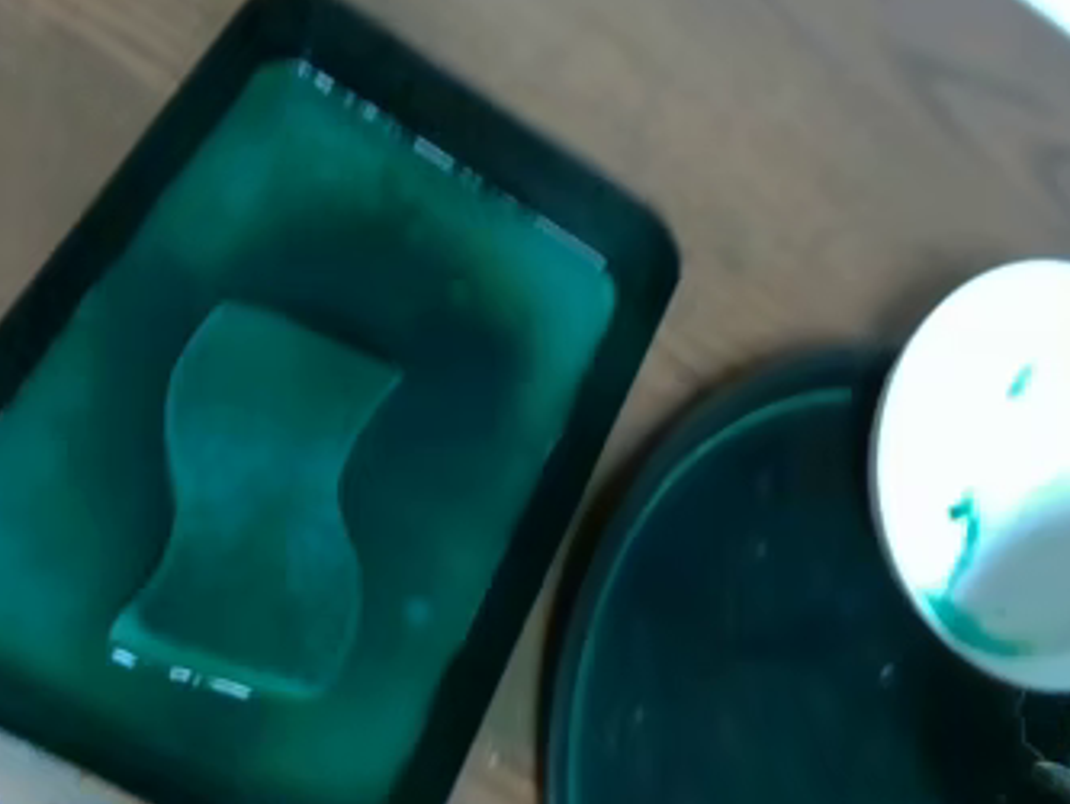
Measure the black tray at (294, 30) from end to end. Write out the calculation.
Actual size: about 26.6 cm
Opposite edges: (91, 766), (441, 71)
Size in pixels = sqrt((441 - 91)^2 + (766 - 71)^2) = 778 px
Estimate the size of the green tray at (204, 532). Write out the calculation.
Actual size: about 26.6 cm
Opposite edges: (91, 766), (439, 74)
Size in pixels = sqrt((439 - 91)^2 + (766 - 74)^2) = 775 px
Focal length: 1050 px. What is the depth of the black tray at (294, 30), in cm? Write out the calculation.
Distance from the camera = focal length * actual size / size in pixels = 1050 * 26.6 / 778 = 35.9 cm
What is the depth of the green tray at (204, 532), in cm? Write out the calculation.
Distance from the camera = focal length * actual size / size in pixels = 1050 * 26.6 / 775 = 36.0 cm
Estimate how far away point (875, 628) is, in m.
0.433
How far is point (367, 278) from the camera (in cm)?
39.1
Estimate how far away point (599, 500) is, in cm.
40.3
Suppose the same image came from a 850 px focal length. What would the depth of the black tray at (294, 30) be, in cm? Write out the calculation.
Distance from the camera = focal length * actual size / size in pixels = 850 * 26.6 / 778 = 29.1 cm
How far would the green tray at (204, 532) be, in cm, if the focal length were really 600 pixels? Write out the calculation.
Distance from the camera = focal length * actual size / size in pixels = 600 * 26.6 / 775 = 20.6 cm
